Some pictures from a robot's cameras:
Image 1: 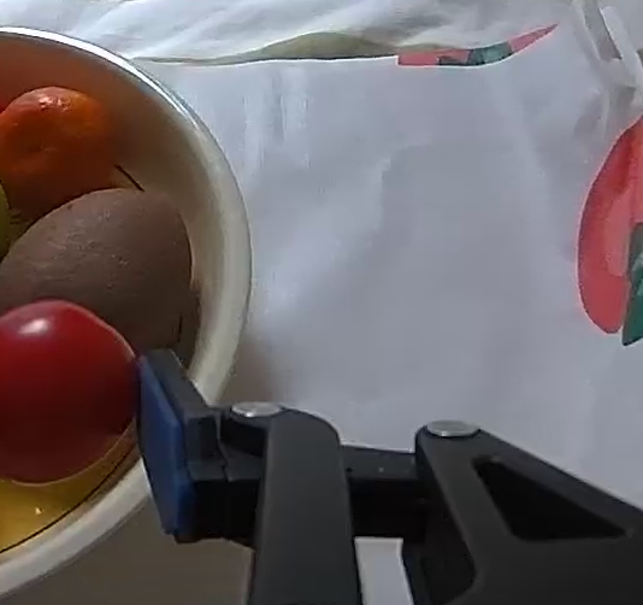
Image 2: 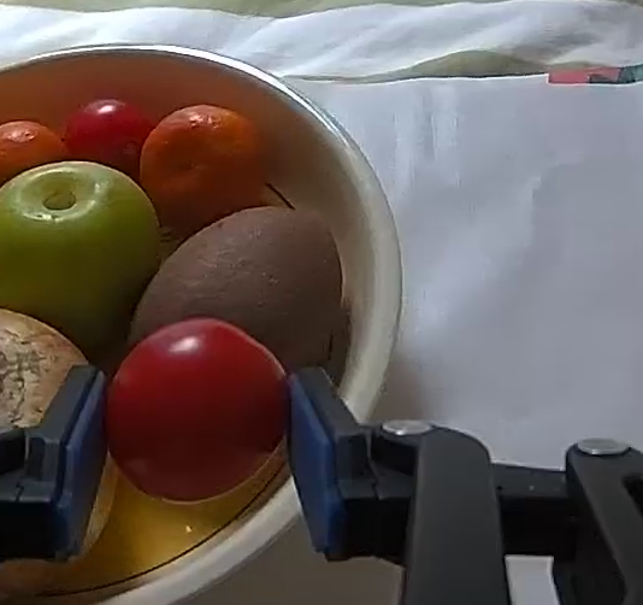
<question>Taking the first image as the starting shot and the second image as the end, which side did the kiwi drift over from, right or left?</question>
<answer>Left</answer>
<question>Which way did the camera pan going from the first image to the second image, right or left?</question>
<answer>Left</answer>
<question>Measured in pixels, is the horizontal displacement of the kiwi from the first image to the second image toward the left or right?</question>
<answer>Right</answer>
